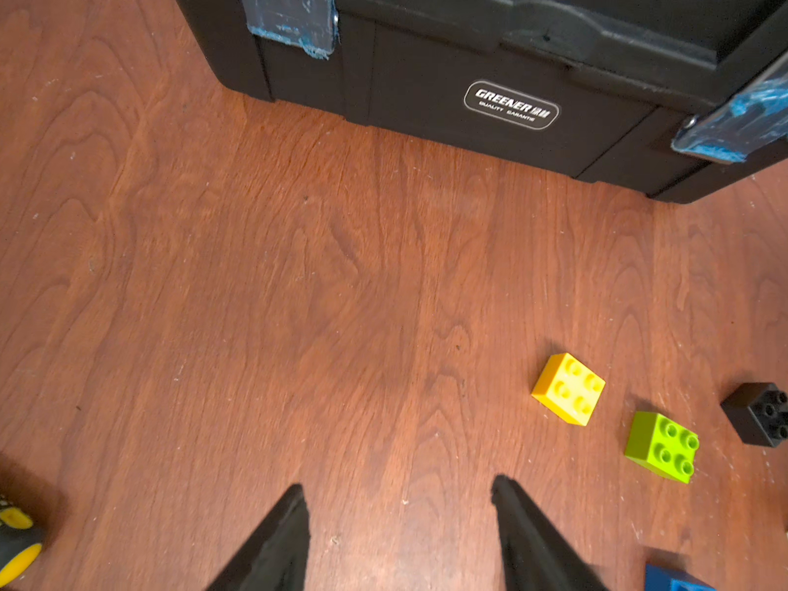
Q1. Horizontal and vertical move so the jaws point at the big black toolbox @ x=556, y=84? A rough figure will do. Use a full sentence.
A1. To face the big black toolbox @ x=556, y=84 head-on, the hand should translate 82 millimeters right and 104 millimeters up.

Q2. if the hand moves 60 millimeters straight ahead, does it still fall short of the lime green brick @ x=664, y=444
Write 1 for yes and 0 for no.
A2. 1

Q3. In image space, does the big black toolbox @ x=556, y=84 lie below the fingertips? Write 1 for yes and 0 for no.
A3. 0.

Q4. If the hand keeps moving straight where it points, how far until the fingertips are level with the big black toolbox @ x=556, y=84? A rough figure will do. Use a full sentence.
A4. Counting only the direction the gripper points, the big black toolbox @ x=556, y=84 is ahead of the jaw tips by 151 millimeters.

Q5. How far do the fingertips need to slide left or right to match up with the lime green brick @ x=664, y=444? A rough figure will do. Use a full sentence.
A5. Lining my fingers up with the lime green brick @ x=664, y=444 takes a sideways move of 169 millimeters right.

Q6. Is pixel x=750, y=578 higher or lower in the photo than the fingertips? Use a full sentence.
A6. In the photo, pixel x=750, y=578 appears lower than the fingertips.

